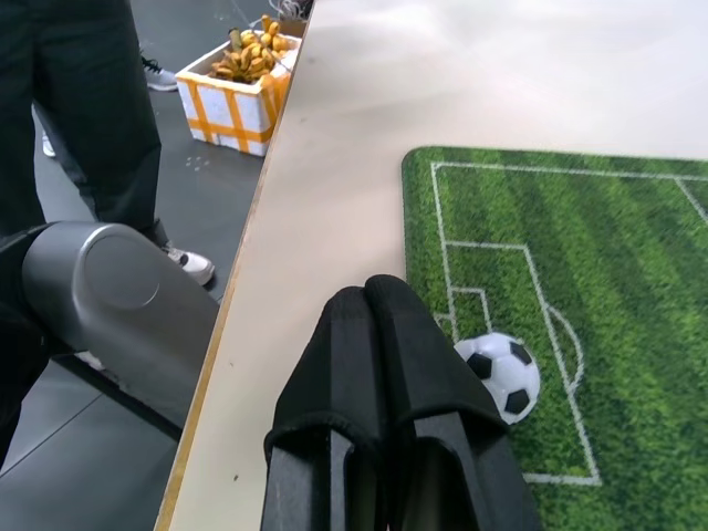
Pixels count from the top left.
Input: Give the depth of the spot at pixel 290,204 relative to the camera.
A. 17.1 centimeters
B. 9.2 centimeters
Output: A. 17.1 centimeters
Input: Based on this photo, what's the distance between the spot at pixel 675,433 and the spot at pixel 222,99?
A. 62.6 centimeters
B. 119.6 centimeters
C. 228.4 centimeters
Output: B. 119.6 centimeters
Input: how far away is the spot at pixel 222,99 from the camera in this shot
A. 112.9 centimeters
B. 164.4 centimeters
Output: A. 112.9 centimeters
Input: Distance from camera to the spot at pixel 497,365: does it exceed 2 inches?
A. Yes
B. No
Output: A. Yes
